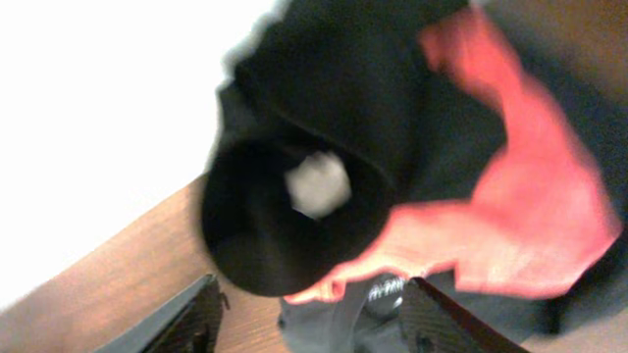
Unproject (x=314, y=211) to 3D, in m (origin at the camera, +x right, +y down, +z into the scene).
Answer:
(0.002, 0.024, 0.216)

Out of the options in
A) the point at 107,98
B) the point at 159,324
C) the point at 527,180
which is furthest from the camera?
the point at 107,98

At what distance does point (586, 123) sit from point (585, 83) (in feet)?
0.095

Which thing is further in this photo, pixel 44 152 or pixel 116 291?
pixel 116 291

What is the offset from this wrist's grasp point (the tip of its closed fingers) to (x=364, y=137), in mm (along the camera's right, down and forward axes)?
(31, -56, 86)

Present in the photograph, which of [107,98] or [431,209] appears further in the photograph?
[107,98]

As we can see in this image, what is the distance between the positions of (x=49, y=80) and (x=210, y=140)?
176 millimetres

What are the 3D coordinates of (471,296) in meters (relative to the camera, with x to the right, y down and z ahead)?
(0.105, 0.079, 0.207)

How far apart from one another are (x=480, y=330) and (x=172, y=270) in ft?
1.545

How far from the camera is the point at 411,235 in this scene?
191mm

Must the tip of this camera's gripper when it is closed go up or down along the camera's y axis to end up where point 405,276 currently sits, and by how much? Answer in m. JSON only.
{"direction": "down", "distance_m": 0.031}

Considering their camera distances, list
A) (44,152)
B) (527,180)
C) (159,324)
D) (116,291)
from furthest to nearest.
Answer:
(116,291) → (44,152) → (527,180) → (159,324)

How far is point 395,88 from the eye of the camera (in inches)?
7.05

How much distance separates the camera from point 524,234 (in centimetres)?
16.6

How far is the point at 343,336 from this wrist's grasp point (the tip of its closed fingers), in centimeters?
17.5

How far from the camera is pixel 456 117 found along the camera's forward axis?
183mm

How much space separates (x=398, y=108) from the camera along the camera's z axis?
0.180 metres

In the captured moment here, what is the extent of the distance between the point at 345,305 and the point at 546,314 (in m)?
0.127

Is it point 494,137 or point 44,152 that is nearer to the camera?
point 494,137

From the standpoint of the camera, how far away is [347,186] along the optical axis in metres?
0.206

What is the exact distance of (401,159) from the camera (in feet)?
0.599

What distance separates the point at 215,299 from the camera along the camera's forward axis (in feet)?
0.295

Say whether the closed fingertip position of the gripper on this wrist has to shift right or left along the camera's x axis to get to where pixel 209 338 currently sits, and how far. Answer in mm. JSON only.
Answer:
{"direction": "left", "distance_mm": 27}

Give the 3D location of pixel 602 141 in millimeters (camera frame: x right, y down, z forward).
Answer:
(158, -18, 171)

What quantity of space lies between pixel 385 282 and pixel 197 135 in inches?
11.32

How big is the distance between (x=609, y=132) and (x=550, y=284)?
0.293ft

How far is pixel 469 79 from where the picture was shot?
0.190m
